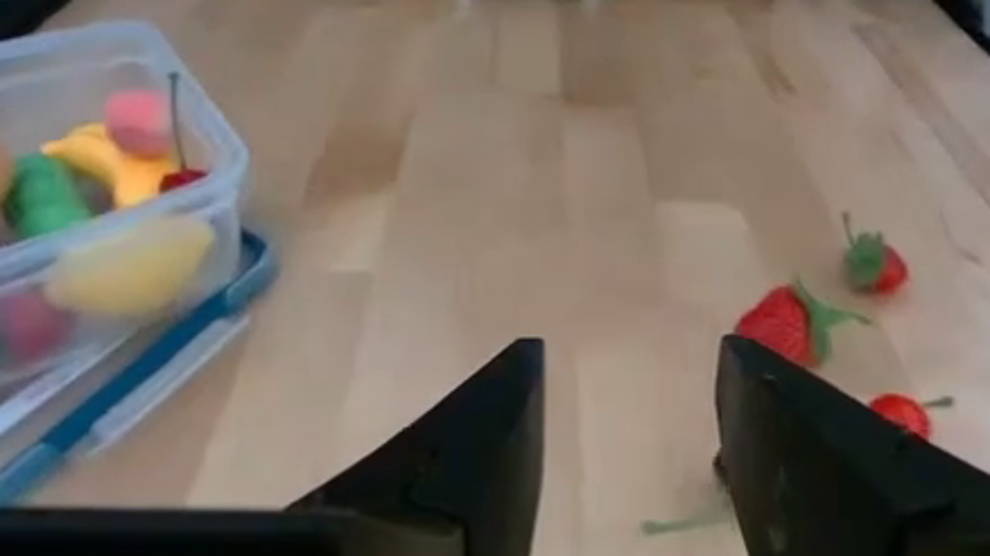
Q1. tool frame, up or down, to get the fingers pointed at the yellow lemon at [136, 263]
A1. Down.

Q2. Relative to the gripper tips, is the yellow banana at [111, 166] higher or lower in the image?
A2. Higher.

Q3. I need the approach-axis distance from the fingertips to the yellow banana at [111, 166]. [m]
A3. About 0.223 m.

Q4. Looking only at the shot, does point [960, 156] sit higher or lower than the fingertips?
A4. Higher.

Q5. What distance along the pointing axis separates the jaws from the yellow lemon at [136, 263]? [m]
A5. About 0.157 m.

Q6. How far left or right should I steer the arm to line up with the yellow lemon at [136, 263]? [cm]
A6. 16.8 cm left.

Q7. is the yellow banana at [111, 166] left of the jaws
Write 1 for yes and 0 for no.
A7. 1

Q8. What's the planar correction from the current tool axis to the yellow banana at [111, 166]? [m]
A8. 0.211 m left / 0.022 m down.

